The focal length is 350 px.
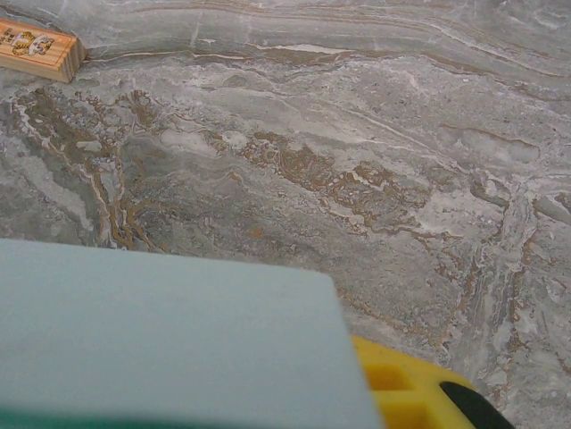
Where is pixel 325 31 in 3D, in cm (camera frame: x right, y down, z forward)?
(2.9, -14.0, 26.5)

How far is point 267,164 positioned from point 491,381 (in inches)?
6.88

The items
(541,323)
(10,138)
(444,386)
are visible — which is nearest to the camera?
(444,386)

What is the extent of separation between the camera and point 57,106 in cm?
23.3

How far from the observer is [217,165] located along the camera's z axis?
8.72 inches

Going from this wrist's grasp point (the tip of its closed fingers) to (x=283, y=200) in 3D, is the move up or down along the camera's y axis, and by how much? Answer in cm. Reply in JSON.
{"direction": "up", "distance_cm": 4.4}

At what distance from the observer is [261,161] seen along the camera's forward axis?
0.733 feet

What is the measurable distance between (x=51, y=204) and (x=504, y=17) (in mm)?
357

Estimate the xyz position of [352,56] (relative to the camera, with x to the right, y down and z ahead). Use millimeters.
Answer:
(49, -117, 257)

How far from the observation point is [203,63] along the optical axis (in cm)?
25.0

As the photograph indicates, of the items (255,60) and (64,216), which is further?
(255,60)

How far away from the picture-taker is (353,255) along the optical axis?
8.02 inches

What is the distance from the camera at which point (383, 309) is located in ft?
0.63

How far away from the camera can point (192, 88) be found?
24.2cm

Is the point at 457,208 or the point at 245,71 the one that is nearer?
the point at 457,208

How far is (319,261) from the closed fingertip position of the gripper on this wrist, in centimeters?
11.0

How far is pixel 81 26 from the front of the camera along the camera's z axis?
0.26 m

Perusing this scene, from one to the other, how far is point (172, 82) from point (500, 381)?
27.1cm

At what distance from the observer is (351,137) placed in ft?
0.76

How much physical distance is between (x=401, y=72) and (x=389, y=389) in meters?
0.24

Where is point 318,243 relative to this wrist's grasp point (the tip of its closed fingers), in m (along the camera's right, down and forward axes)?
(0.017, -0.019, 0.112)

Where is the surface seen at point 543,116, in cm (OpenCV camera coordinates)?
(18.1, -6.9, 24.3)

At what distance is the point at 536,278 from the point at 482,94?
0.13 m

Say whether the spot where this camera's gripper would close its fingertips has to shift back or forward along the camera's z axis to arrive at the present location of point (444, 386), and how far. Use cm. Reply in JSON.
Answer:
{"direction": "back", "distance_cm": 3.1}

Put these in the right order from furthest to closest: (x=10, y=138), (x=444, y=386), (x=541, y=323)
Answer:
(x=10, y=138), (x=541, y=323), (x=444, y=386)

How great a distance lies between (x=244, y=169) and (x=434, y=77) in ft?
0.51
